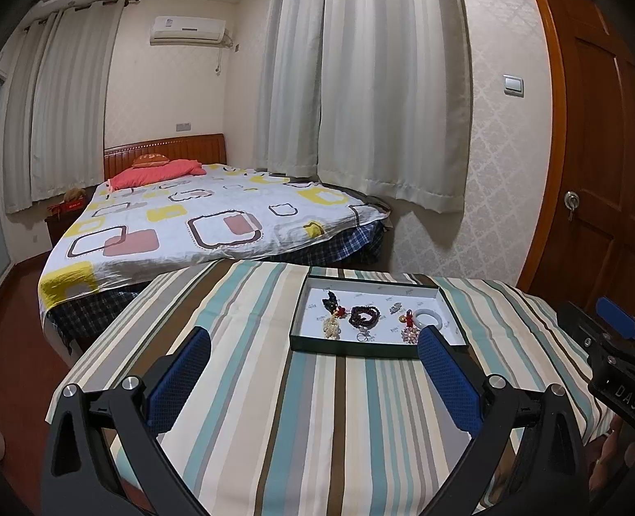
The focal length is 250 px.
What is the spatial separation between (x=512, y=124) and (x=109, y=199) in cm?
227.8

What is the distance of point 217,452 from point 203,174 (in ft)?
7.26

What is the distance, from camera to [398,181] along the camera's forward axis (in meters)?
1.10

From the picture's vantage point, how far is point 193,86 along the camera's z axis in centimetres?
203.0

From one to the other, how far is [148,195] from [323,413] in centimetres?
152.0

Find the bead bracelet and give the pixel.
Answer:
(364,315)

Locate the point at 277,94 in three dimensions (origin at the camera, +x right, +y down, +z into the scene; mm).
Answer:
(-268, -1102, 1432)

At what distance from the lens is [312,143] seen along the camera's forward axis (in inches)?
55.96

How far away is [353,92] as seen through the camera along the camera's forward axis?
1.04 metres

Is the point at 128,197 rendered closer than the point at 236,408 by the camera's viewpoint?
No

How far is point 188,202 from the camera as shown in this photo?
1.06m

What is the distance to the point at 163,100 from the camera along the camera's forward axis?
1887 millimetres

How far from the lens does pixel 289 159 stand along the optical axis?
4.920 feet

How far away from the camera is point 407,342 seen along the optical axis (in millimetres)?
439

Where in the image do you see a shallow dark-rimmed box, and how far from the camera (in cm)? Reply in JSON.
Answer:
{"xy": [315, 347], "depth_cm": 40.3}

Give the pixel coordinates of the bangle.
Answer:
(430,317)

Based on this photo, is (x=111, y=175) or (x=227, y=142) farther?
(x=227, y=142)

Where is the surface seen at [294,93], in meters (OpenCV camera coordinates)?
(-0.138, -1.024, 1.327)

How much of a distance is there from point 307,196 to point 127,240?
84.2 cm

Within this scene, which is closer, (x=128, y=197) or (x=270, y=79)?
(x=128, y=197)
